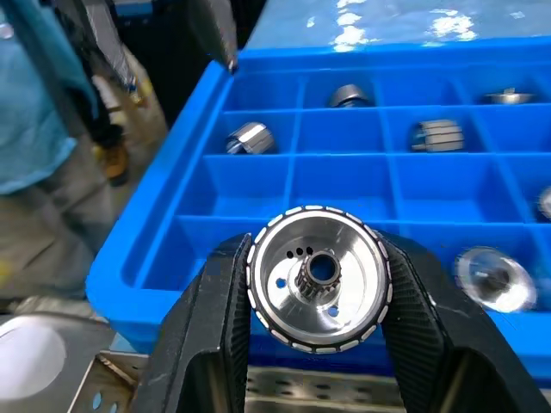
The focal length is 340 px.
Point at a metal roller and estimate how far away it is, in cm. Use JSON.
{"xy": [318, 273], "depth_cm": 8.5}
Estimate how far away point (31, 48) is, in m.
0.55
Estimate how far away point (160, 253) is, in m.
0.15
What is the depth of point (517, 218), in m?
0.16
